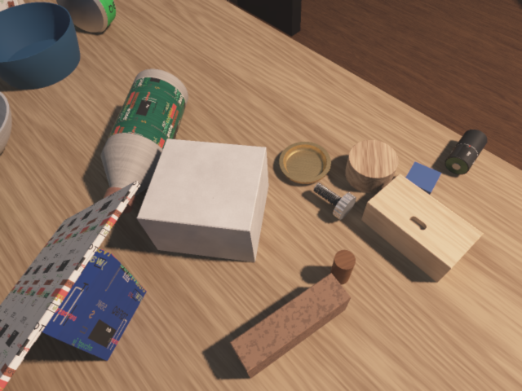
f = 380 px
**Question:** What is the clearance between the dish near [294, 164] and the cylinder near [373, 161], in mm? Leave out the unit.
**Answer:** 18

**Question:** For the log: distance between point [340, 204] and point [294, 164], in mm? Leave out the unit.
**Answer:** 86

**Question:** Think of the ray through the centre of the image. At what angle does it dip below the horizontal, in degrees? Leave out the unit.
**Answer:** 57

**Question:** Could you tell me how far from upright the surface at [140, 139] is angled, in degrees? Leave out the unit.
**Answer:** 63

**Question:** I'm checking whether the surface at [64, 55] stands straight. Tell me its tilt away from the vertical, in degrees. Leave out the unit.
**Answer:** 12

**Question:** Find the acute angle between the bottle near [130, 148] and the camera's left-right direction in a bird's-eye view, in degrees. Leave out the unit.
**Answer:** 83

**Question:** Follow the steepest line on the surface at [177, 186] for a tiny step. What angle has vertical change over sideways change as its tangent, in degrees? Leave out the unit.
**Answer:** 0

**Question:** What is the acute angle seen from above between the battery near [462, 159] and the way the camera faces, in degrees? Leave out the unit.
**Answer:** 44

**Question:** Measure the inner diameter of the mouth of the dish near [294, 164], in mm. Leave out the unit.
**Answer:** 50

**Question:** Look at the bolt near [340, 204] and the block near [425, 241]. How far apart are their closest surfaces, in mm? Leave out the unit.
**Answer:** 15

